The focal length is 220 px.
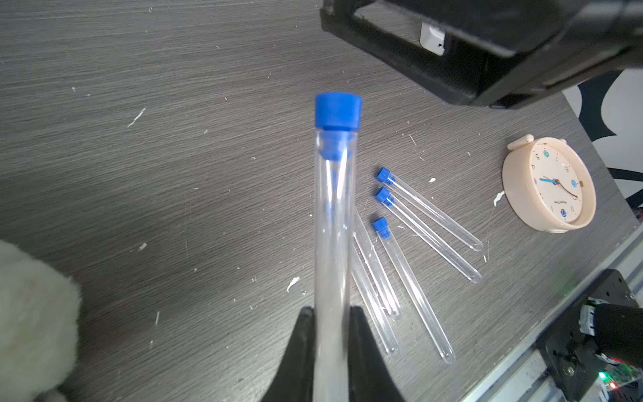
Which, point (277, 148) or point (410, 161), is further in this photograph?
point (410, 161)

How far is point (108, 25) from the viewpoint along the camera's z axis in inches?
9.07

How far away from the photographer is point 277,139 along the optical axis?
9.83 inches

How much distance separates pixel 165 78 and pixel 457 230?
372 mm

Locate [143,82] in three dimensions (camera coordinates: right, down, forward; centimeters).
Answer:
(-18.3, -10.6, 22.6)

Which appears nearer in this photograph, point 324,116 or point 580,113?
point 324,116

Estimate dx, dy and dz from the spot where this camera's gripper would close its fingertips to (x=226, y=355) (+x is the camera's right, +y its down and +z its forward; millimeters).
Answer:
(-84, 77, 94)

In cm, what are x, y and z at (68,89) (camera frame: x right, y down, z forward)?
(-23.7, -9.1, 20.6)

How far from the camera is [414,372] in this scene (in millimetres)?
228

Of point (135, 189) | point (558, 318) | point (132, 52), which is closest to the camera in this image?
point (135, 189)

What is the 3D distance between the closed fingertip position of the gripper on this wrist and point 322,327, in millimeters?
15

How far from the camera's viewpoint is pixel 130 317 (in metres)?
0.179

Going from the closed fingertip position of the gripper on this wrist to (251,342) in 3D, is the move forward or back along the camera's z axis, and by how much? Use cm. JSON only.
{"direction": "forward", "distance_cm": 10.1}

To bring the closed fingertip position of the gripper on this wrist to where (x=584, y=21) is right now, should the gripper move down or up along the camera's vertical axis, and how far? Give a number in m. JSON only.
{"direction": "up", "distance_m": 0.086}

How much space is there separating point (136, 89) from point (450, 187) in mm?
373

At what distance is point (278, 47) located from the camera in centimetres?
28.0

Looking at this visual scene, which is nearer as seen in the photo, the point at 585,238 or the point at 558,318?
the point at 558,318

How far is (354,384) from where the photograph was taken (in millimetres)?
60

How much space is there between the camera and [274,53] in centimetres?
27.6

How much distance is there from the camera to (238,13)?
0.276 metres

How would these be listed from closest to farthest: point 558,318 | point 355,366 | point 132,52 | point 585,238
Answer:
point 355,366
point 132,52
point 558,318
point 585,238

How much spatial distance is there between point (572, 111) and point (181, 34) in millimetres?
651

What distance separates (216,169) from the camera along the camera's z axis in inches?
8.82

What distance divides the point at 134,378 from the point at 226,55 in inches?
11.64

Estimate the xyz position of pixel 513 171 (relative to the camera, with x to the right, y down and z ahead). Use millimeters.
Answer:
(265, -31, 316)

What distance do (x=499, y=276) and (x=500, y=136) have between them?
0.659 ft

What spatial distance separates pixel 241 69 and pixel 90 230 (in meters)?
0.203
